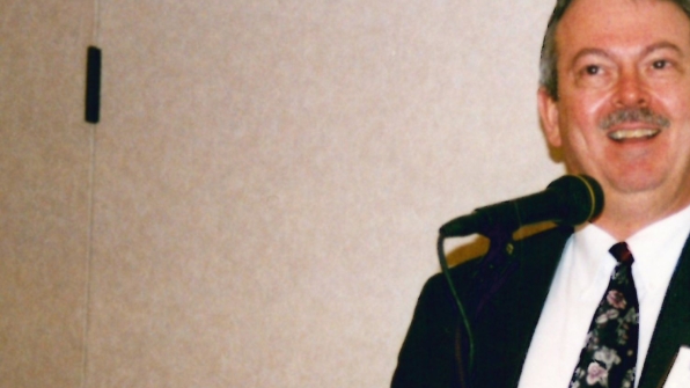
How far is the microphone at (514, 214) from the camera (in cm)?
188.5
